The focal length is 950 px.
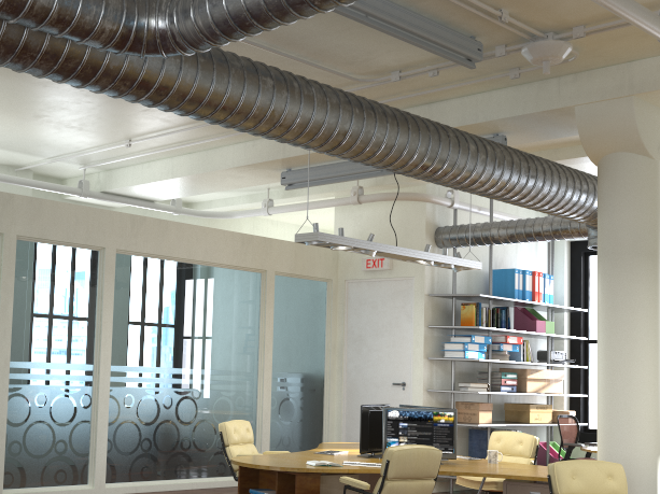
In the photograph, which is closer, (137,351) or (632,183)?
(632,183)

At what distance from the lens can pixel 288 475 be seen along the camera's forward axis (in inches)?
356

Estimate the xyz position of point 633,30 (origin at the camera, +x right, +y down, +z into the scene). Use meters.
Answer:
(2.36, -1.72, 8.36)

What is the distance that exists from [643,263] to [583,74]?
178 centimetres

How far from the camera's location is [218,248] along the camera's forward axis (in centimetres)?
1304

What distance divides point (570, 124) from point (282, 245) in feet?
16.8

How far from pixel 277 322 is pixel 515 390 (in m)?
3.59

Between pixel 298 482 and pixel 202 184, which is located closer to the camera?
pixel 298 482

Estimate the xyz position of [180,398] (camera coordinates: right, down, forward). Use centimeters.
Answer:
(-195, 200, 1242)

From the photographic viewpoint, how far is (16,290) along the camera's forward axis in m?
10.5

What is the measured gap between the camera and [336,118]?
7.39 meters

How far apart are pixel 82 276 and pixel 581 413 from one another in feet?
29.7

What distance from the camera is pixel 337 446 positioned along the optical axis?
11602 millimetres

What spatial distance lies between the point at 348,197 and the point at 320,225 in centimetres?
486

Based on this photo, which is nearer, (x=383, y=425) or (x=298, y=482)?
(x=298, y=482)

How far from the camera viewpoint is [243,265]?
13413mm

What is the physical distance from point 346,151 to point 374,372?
722 cm

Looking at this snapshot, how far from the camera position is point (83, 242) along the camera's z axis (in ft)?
36.9

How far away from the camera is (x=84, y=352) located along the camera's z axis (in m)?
11.2

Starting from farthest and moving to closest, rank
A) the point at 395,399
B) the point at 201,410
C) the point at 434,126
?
the point at 395,399
the point at 201,410
the point at 434,126

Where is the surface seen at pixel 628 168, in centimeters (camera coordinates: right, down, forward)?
(261, -70, 935)

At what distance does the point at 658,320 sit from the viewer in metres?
9.25

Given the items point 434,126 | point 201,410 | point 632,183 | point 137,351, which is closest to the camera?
point 434,126
